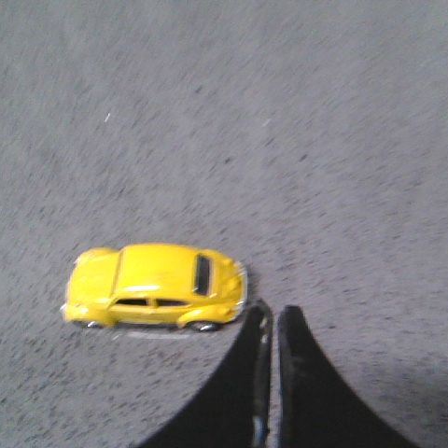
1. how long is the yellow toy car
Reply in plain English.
Around 4.2 inches, longest side.
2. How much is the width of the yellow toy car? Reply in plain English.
About 1.8 inches, judging by the image.
